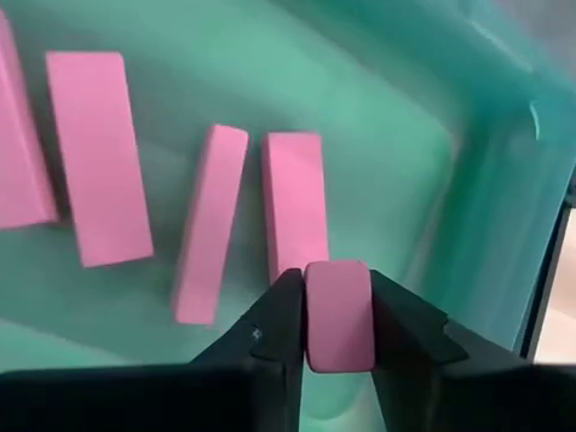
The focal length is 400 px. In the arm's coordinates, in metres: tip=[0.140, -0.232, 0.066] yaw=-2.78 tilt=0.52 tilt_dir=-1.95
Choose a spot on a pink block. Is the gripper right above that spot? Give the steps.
Pink block: pixel (337, 317)
Going straight down, the gripper lands at: (271, 262)
Error right in the image ≈ -0.010 m, after correcting for the viewing angle (in raw pixels, the point is right of the landing spot)
Error up in the image ≈ -0.005 m
Image right, in the arm's axes = (cos(yaw), sin(yaw)) = (cos(-2.78), sin(-2.78)) = (-0.935, -0.354)
Image up, in the arm's axes = (-sin(yaw), cos(yaw)) = (0.354, -0.935)
Move = error right · image right + error up · image up = -0.010 · (-0.935, -0.354) + (-0.005) · (0.354, -0.935) = (0.008, 0.008) m
Target = tip + move = (0.140, -0.232) + (0.008, 0.008) = (0.148, -0.224) m
Distance to move = √(0.008² + 0.008²) = 0.011 m
Lined up (within 0.02 m)? 0.011 < 0.02, so yes
